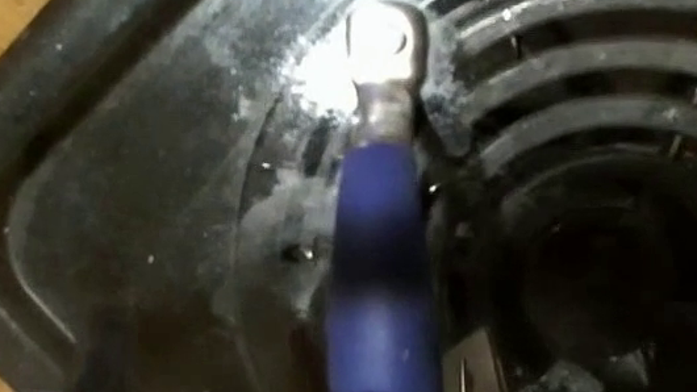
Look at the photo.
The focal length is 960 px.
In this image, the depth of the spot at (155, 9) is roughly 0.25 m.
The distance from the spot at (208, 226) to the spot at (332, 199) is 0.04 m.
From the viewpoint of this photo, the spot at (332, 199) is 0.25 m away.
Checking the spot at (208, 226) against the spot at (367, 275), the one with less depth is the spot at (367, 275).
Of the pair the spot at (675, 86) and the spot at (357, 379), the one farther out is the spot at (675, 86).
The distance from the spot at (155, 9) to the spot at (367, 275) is 0.13 m.
